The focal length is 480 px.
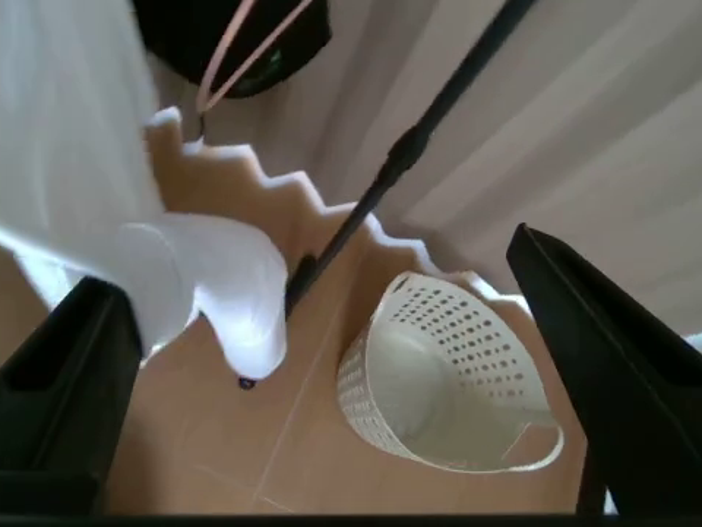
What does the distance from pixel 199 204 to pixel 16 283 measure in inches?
19.46

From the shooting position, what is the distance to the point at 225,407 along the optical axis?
1.139 metres

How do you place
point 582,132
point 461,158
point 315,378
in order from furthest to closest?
1. point 315,378
2. point 461,158
3. point 582,132

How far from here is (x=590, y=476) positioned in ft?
4.470

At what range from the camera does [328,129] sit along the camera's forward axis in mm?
1176

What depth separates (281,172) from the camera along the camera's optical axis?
1342 mm

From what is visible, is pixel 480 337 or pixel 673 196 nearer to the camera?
pixel 673 196

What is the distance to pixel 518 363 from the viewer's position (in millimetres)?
1107

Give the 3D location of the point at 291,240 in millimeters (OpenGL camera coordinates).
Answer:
(-169, 63, -1347)

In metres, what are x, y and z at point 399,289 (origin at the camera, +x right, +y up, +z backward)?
(0.104, -0.057, -1.060)

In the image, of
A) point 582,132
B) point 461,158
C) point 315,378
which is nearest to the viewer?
point 582,132

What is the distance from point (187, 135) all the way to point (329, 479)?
96.4cm

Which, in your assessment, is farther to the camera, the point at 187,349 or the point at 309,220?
the point at 309,220

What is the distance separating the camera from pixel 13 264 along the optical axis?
1.091 meters

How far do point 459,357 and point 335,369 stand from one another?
322 mm

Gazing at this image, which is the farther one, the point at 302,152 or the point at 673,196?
the point at 302,152

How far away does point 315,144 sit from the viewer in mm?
1251

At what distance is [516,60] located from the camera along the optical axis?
0.850 metres

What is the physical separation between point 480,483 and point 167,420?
0.821 meters

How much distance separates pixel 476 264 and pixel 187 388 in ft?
2.748

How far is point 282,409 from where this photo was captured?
118.2 centimetres

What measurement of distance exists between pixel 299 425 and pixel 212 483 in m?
0.243

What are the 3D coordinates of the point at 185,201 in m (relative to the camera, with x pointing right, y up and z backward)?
(-0.459, 0.171, -1.284)
